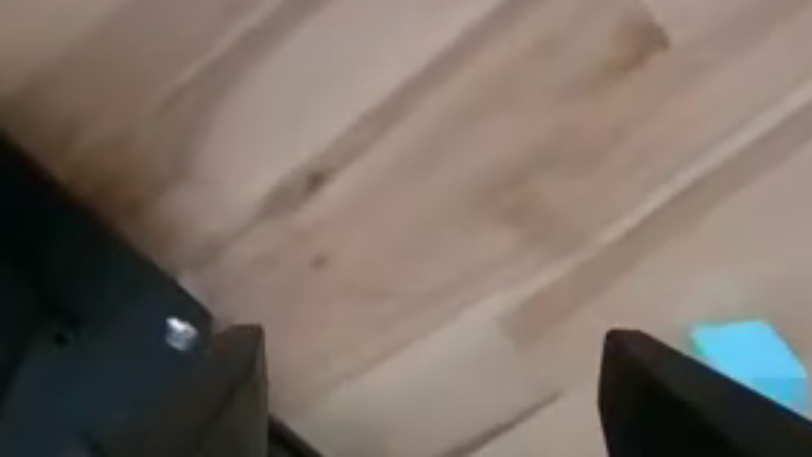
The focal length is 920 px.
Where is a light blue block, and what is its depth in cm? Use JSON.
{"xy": [742, 348], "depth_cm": 30.7}
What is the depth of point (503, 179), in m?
0.29
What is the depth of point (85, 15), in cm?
25.4
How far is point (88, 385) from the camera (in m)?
0.28
